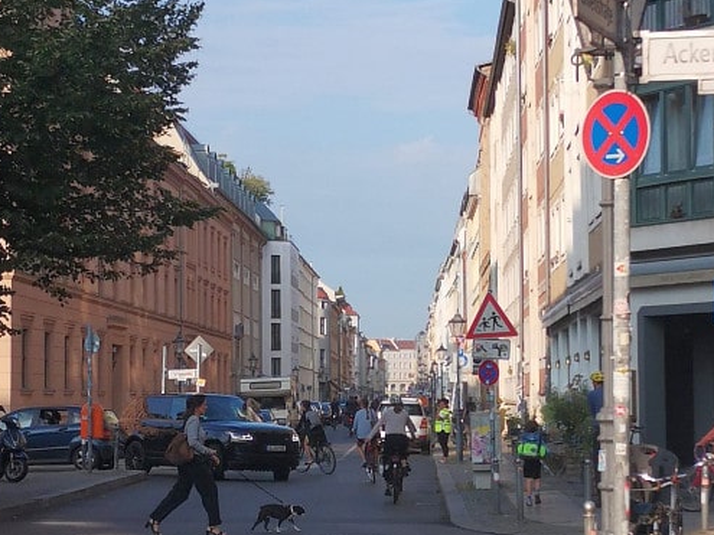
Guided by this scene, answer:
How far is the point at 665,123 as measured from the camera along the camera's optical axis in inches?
1062

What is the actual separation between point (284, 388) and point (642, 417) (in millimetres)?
45776

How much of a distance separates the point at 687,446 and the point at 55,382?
30.6m

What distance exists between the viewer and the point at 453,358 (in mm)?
69122

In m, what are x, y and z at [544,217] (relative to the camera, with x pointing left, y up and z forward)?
(-5.44, 1.46, 46.67)

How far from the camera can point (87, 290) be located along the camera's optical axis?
2372 inches

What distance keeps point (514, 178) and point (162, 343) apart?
74.8 feet

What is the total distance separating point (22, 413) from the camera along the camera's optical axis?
4022 centimetres

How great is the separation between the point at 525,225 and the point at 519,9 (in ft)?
25.1

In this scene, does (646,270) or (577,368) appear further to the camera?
(577,368)

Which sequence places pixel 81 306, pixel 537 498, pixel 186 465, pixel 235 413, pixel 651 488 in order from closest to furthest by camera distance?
pixel 651 488
pixel 186 465
pixel 537 498
pixel 235 413
pixel 81 306

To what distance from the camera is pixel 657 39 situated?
8.31m

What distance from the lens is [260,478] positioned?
37.7 meters

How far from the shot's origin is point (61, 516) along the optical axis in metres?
24.8

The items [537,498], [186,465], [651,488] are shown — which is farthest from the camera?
[537,498]

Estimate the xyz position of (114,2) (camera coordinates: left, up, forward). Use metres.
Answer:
(3.25, 3.57, 21.87)

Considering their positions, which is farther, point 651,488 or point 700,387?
point 700,387

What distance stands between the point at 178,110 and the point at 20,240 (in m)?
2.91

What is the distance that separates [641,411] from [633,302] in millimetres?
1904

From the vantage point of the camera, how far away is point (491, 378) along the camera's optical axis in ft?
97.9

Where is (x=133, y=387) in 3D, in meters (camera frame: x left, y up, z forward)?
(9.52, -5.11, 69.29)

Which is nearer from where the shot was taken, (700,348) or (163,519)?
(163,519)

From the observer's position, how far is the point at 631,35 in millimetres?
8594
